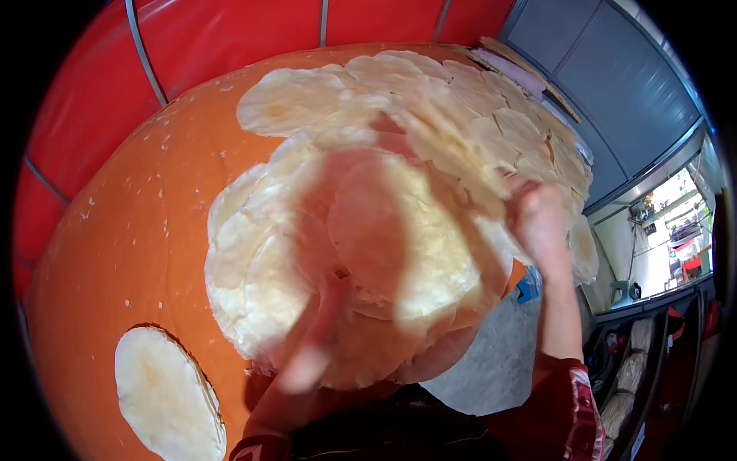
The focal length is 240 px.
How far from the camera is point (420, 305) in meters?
0.444

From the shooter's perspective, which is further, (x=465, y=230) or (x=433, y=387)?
(x=433, y=387)

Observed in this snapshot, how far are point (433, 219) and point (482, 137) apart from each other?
1.646 feet

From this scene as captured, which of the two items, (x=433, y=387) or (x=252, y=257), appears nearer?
(x=252, y=257)

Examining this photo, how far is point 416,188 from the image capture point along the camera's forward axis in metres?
0.544

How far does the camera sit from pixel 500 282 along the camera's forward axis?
19.83 inches

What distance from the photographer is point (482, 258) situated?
1.678ft

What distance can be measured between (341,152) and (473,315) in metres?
0.470

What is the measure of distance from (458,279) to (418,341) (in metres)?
0.160

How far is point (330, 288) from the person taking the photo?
32.9 cm

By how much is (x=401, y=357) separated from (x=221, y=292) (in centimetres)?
36.7

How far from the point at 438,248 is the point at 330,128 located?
42.9 centimetres

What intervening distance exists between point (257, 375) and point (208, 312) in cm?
16.1

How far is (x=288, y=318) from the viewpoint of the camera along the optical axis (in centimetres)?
39.9

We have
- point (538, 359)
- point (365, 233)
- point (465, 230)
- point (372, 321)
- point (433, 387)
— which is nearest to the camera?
point (538, 359)

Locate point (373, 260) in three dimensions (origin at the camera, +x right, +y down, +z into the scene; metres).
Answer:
(0.002, 0.025, 0.463)

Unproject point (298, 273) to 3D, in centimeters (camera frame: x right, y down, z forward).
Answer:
(-13.9, 4.6, 42.7)

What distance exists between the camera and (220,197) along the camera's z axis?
1.471ft

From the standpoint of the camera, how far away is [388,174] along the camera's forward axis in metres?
0.535

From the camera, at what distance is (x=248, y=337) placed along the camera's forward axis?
38.0 centimetres

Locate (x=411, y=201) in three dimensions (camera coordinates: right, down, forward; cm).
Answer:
(9.0, -10.7, 52.9)

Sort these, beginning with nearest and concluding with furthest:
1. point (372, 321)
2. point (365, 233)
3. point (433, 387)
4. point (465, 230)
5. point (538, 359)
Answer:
point (538, 359)
point (372, 321)
point (365, 233)
point (465, 230)
point (433, 387)

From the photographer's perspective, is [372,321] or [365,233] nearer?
[372,321]
